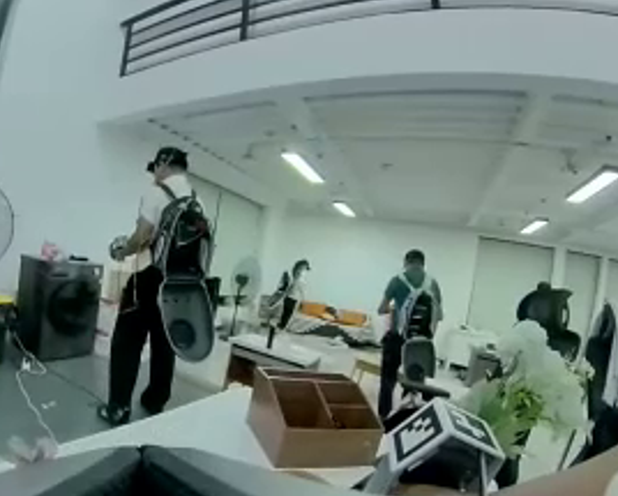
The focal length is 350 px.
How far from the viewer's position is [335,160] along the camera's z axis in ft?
16.119

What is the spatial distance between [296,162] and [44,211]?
297.2 cm

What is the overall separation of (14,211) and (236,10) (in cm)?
287.8

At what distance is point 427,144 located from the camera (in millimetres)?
4090

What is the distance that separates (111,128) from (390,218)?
5.582 metres

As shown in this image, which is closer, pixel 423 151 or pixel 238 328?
pixel 423 151

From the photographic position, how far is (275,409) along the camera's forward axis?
575 mm

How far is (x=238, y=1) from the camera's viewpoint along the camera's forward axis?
3.088 m

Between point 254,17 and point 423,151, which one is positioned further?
point 423,151

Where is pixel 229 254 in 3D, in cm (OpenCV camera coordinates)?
(-144.9, 12.1, 656.0)

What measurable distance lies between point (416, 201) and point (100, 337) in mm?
5529

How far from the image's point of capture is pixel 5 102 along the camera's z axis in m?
2.283

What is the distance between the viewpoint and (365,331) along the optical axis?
7.125 meters

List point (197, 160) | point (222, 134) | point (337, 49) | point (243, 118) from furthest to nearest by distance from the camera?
1. point (197, 160)
2. point (222, 134)
3. point (243, 118)
4. point (337, 49)

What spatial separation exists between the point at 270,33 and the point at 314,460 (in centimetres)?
327.5

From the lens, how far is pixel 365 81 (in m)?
2.543

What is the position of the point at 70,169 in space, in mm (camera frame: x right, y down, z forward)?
(-2392, -905, 3043)

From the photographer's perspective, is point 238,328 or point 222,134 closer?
point 222,134

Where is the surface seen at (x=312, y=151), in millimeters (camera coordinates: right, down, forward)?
(82, -1240, 4721)

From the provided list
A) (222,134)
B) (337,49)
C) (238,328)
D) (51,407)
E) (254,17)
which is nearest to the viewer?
(51,407)

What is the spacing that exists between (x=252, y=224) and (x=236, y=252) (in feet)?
2.361

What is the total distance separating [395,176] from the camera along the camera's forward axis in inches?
212.08

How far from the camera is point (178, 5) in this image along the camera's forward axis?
333.7cm
